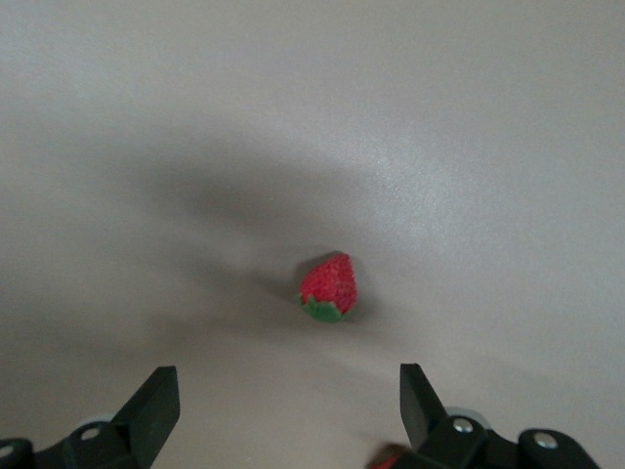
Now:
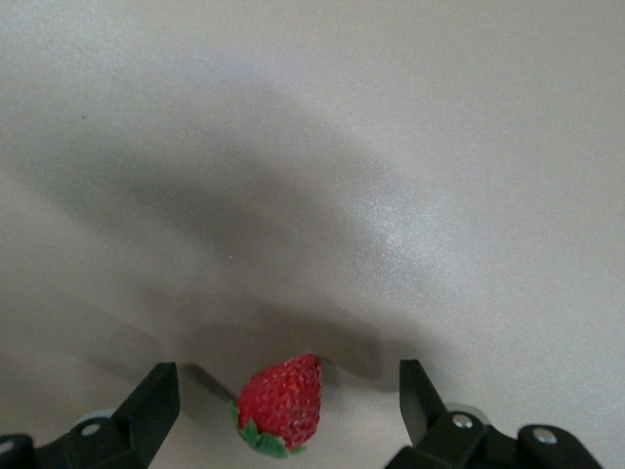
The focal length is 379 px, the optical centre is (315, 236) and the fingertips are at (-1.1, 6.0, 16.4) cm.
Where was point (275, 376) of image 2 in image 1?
[320, 267]
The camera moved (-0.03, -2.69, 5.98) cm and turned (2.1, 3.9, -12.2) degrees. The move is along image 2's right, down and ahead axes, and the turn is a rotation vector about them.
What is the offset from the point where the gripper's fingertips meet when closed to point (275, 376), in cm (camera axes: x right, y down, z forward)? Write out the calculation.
Match in image 1: (320, 267)
Lens distortion: small
Corrected for the turn = (320, 267) rotated by (-2.1, -3.9, 12.2) degrees = (286, 279)
Shift in y = 279 - 376 = -97 px
Pixels from centre = 279 - 236 = 43 px
Depth = (focal length · move down - pixels from centre · move ahead) / shift = (379 · (-2.69) - 43 · 5.98) / (-97) = (-1019.51 - 257.14) / (-97) = -1276.65 / (-97) = 13.2 cm
Right of the camera = (x - centre x) · depth / focal length = (275 - 315) · 13.2 / 379 = -1.4 cm
Down from the camera = (y - centre y) · depth / focal length = (376 - 236) · 13.2 / 379 = 4.9 cm
From the fingertips = (right, down, depth) - fingertips = (-1.4, 4.9, 13.2) - (-1.1, 6.0, 16.4) = (-0.3, -1.1, -3.2) cm
Between the fingers? maybe
